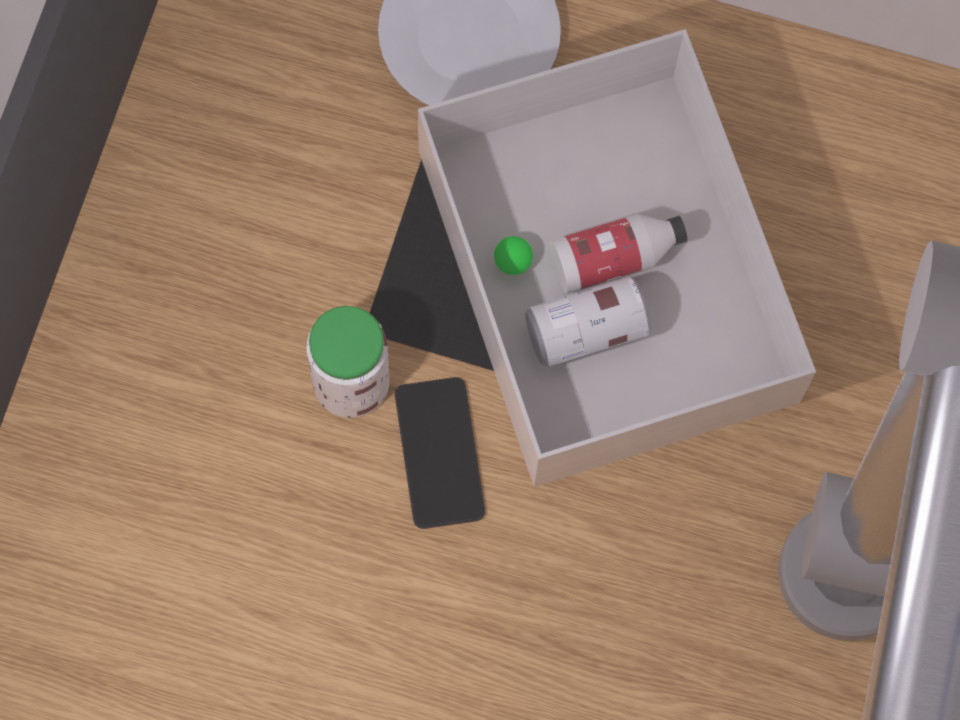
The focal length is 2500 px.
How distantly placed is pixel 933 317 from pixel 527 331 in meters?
0.778

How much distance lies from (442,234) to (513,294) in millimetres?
103

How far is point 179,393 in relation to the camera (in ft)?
8.757

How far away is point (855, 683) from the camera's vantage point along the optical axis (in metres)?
2.592

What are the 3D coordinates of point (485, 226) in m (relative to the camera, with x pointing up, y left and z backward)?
(0.145, -0.006, -2.725)

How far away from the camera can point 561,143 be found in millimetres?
2754

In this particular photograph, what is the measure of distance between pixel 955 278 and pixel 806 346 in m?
0.716

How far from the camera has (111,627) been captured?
259.6 cm

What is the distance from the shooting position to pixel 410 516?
8.645 ft

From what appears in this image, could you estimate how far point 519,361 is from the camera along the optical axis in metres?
2.682

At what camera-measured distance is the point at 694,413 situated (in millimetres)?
2563

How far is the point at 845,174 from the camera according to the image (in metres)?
2.753

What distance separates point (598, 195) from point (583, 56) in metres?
0.166

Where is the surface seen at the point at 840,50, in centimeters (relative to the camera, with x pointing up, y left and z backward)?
(34.6, -40.3, -279.5)
